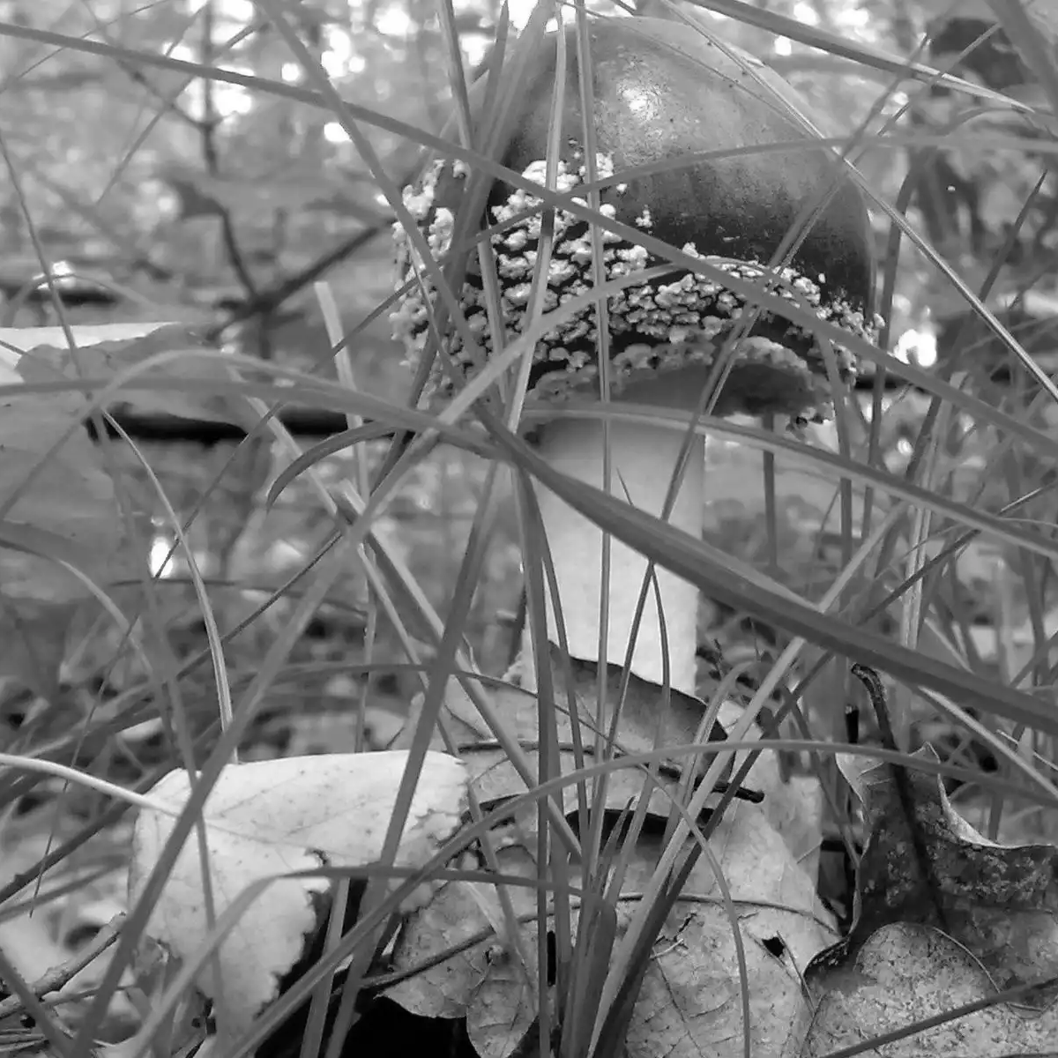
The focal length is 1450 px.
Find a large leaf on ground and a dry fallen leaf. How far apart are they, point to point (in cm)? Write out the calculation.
Large leaf on ground: at (276, 846), depth ~ 17.8 cm
Dry fallen leaf: at (966, 935), depth ~ 21.7 cm
Gap across the image ~ 9.6 cm
Depth gap = 21.7 - 17.8 = 3.9 cm
Total distance = sqrt(gap across the image**2 + depth gap**2) = sqrt(9.6**2 + 3.9**2) = 10.4 cm
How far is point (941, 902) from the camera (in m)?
0.219
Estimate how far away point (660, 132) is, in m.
0.306
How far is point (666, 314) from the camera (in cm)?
31.5
